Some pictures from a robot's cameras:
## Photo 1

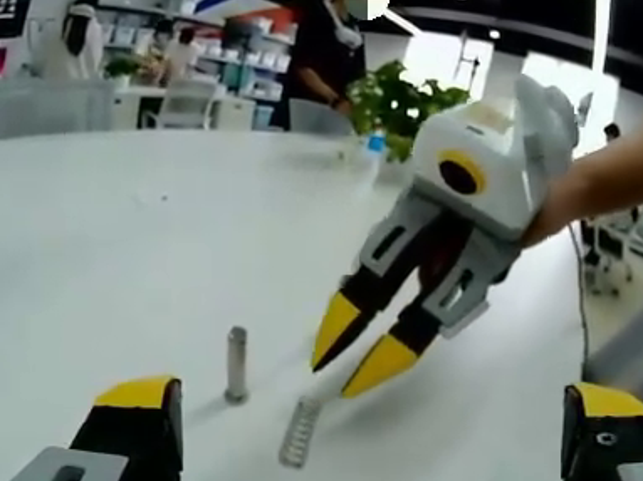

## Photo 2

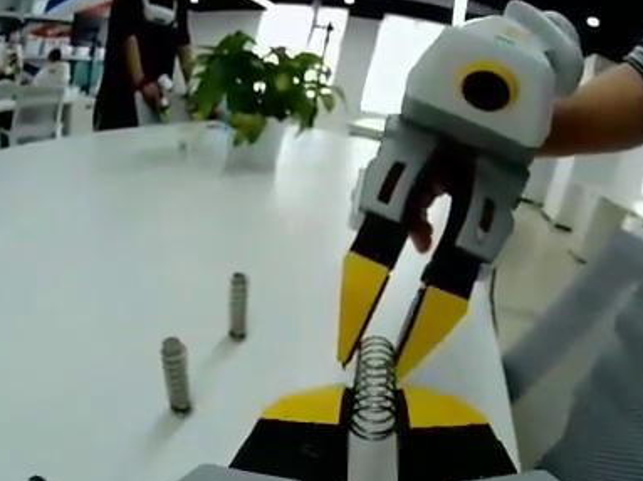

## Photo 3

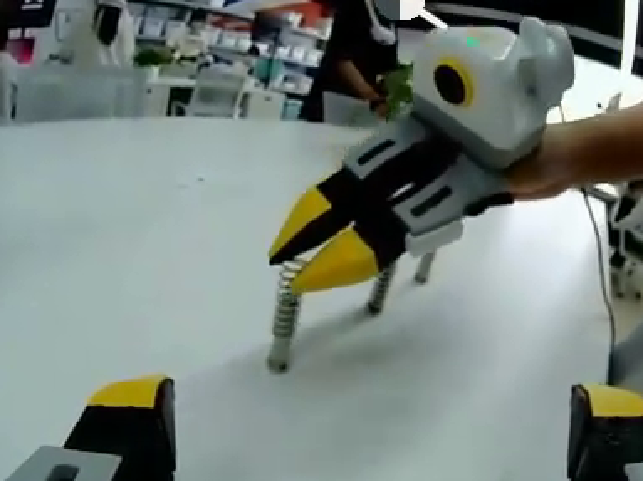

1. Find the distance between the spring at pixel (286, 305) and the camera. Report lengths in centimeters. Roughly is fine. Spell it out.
twenty-one centimetres
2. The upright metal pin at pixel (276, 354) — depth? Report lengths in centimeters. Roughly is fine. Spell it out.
twenty-two centimetres
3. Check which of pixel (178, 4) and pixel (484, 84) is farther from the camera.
pixel (178, 4)
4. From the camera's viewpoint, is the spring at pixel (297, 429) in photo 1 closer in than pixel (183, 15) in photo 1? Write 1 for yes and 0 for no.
1
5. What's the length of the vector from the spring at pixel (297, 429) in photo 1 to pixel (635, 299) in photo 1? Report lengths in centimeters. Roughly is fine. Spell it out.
three hundred sixty-five centimetres
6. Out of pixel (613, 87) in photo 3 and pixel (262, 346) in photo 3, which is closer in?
pixel (262, 346) in photo 3
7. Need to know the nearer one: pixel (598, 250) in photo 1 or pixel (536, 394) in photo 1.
pixel (536, 394) in photo 1
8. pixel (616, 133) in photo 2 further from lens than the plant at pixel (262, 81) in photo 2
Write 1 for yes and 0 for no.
0
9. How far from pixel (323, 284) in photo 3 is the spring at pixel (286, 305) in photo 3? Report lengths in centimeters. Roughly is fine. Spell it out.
three centimetres
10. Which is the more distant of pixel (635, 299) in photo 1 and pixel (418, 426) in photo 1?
pixel (635, 299) in photo 1
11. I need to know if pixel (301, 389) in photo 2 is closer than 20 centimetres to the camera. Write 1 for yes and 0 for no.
0
